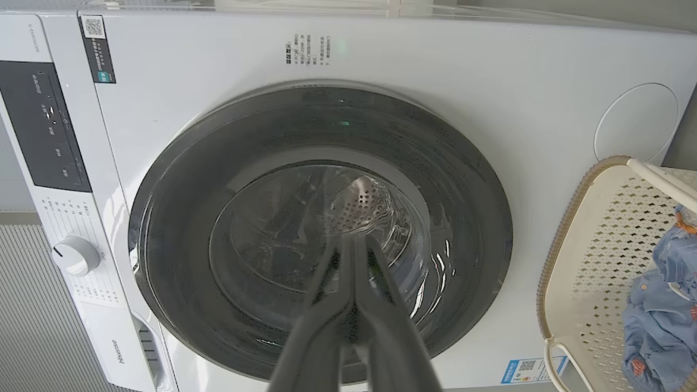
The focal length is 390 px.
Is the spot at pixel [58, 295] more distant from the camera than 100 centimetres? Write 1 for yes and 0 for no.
1
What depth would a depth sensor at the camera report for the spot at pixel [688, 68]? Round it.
It's roughly 43 centimetres from the lens.
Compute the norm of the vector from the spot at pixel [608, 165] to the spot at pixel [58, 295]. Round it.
It's about 229 centimetres.
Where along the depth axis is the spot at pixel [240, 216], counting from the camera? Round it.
It's about 49 centimetres away.
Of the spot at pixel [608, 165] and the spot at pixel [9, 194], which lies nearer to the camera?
Looks like the spot at pixel [608, 165].
